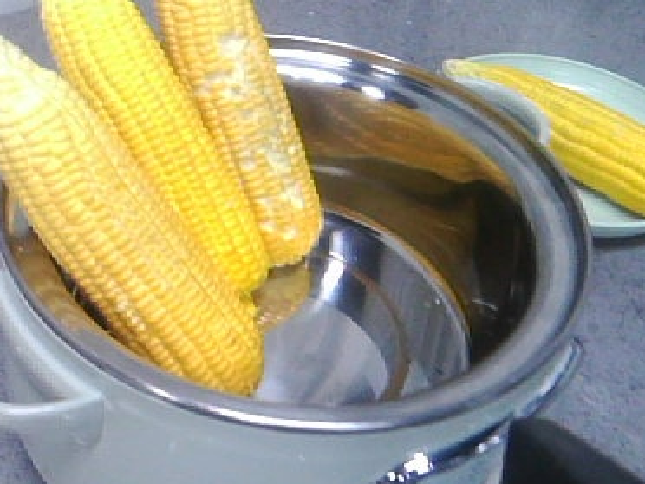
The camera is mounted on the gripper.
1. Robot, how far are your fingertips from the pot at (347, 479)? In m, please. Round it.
My estimate: 0.17 m.
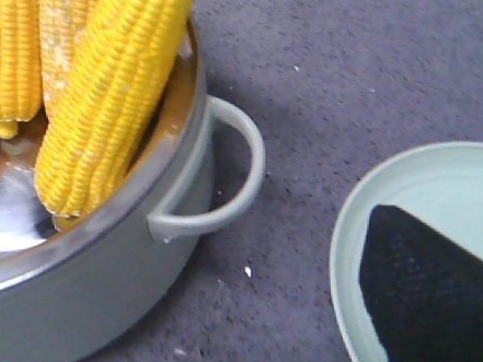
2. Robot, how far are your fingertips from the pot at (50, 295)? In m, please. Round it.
My estimate: 0.13 m.
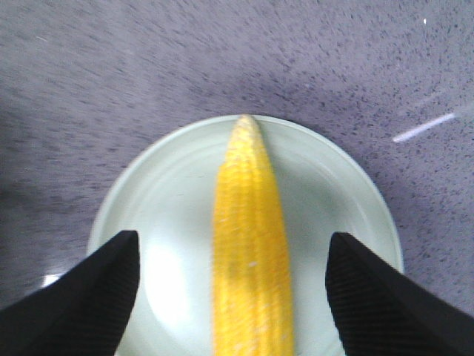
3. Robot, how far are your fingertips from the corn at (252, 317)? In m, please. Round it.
My estimate: 0.10 m.
